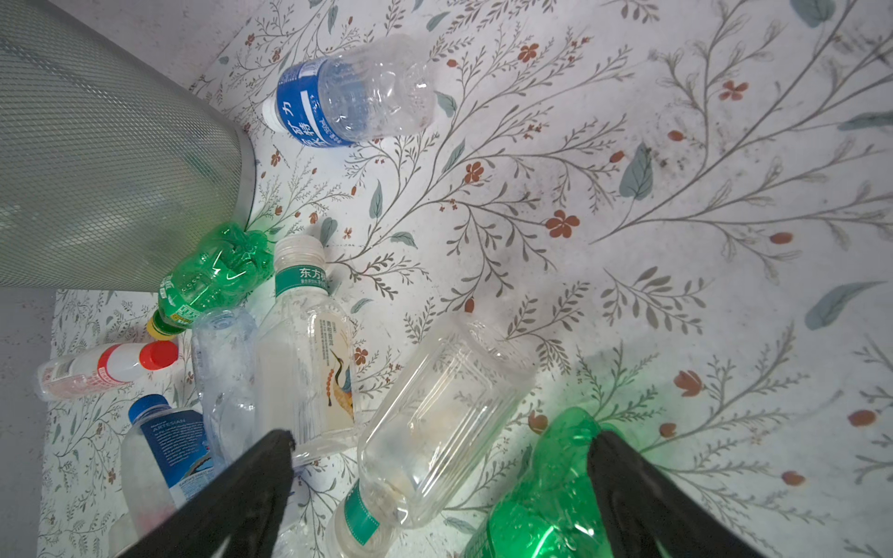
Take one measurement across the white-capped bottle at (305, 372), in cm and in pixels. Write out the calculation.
Real span ≈ 16.2 cm
Edges: (305, 235), (305, 463)
Span in the image = 463 - 235 = 228 px
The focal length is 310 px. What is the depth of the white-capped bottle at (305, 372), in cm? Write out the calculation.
Distance from the camera = focal length * real span / span in the image = 310 * 16.2 / 228 = 22.0 cm
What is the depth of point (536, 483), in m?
0.145
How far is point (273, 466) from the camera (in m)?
0.086
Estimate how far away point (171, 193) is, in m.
0.290
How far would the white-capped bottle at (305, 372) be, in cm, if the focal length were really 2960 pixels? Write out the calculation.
Distance from the camera = focal length * real span / span in the image = 2960 * 16.2 / 228 = 210.3 cm
